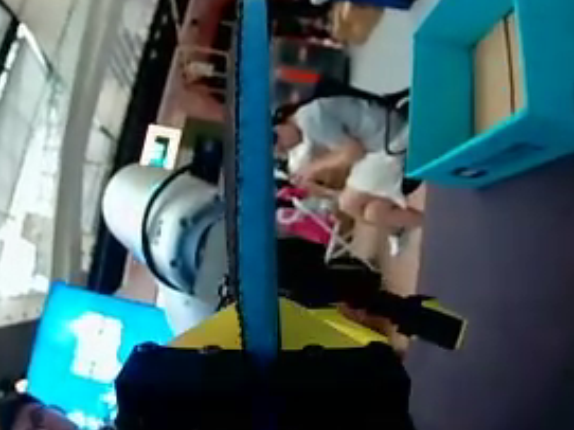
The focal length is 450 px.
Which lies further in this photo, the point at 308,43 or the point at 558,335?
the point at 308,43

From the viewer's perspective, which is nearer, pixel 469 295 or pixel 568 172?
pixel 568 172

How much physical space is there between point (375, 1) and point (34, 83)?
488.9 centimetres

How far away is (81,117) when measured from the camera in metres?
5.84

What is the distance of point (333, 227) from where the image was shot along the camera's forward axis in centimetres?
356.8

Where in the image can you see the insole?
[255, 191]

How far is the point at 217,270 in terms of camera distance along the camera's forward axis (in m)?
0.35

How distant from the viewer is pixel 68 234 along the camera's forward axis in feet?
19.91

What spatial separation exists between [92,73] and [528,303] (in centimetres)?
640.1

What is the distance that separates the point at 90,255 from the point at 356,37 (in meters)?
5.11

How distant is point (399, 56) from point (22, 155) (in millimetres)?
5136

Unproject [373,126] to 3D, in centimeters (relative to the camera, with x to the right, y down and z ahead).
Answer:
(40.9, -40.8, 203.3)

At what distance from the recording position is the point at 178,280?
1.182 feet

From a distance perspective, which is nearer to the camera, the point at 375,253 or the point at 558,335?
the point at 558,335

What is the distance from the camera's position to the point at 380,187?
6.970 ft

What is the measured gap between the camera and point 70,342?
1435 mm

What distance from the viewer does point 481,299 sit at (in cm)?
71.0

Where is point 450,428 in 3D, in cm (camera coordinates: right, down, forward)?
(29.5, 40.0, 71.2)
